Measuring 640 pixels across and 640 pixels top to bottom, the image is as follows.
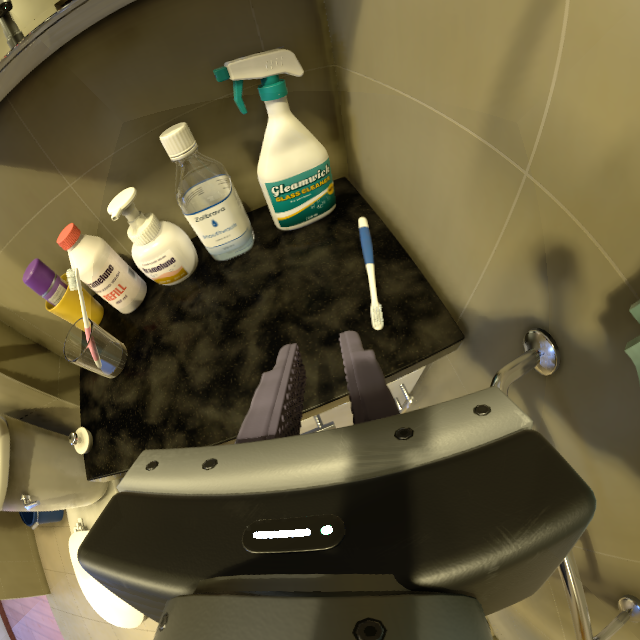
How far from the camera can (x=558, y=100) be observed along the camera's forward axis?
0.091 meters

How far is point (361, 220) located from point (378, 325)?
17.7 centimetres

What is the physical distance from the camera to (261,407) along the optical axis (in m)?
0.113

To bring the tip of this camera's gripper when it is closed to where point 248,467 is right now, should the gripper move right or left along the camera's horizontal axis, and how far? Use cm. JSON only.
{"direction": "left", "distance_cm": 1.9}

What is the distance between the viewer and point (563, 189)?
123 millimetres

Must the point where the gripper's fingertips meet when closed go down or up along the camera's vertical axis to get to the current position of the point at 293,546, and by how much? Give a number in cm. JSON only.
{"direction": "down", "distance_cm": 1.6}

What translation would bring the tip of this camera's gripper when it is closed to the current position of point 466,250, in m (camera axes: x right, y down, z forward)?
(0.147, -0.093, 0.081)

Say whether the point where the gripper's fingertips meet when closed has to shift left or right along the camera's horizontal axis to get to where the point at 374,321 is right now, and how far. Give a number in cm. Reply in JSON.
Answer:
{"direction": "right", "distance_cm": 6.3}

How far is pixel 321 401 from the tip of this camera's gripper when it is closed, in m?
0.147

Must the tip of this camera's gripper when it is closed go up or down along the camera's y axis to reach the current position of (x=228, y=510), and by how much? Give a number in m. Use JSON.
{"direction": "down", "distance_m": 0.017}

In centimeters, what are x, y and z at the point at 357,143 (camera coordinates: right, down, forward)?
(5.8, -27.2, 39.1)

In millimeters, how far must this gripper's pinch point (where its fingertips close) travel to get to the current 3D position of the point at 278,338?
183

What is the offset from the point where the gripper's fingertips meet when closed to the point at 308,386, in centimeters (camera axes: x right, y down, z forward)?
(-1.5, 5.3, 14.1)

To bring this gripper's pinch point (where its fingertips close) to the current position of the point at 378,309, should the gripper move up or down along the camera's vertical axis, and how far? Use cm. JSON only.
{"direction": "up", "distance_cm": 3.5}

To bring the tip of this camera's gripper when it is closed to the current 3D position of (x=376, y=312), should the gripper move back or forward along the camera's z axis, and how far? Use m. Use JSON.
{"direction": "forward", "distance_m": 0.161}

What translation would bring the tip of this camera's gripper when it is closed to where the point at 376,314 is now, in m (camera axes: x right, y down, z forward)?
(0.067, -0.029, 0.164)

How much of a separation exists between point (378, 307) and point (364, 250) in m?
0.089

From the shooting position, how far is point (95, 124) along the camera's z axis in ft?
0.803

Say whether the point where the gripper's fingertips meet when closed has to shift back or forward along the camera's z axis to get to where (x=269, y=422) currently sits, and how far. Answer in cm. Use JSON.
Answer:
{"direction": "back", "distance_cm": 8.3}
